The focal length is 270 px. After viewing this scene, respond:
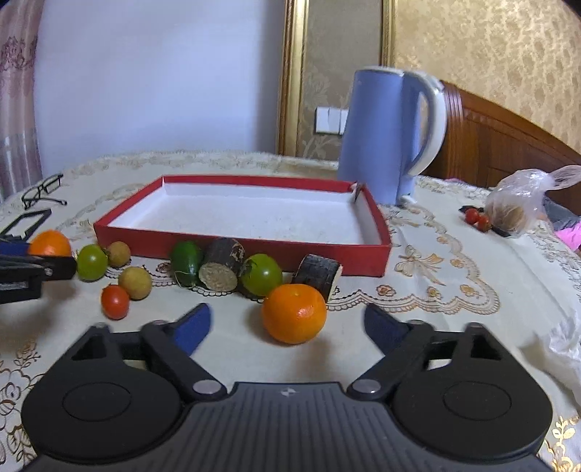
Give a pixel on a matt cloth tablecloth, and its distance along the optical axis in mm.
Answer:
(435, 290), 234 mm

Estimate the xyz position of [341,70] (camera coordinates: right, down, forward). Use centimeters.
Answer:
(19.3, -60.5, 81.3)

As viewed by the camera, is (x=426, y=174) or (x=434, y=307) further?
(x=426, y=174)

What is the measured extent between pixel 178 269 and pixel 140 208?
0.183 m

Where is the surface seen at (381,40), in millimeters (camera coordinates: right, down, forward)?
(350, -739, 752)

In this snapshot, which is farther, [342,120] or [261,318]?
[342,120]

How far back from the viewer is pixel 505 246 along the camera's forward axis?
0.325 m

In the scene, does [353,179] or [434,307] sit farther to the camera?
[353,179]

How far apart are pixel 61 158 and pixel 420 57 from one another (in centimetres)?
166.8

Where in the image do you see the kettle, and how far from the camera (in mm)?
[377,134], 390 mm

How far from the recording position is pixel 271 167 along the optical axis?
59.0 centimetres

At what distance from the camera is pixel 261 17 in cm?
76.5

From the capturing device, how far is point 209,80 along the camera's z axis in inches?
34.46

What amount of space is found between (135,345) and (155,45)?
3.844 ft

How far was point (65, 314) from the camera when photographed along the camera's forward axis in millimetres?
170

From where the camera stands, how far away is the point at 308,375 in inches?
6.11

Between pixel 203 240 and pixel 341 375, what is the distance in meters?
0.160

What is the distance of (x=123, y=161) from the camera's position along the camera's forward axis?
64.8 centimetres

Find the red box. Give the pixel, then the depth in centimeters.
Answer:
[326, 250], 23.4 centimeters

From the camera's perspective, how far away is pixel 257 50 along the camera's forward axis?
832 mm
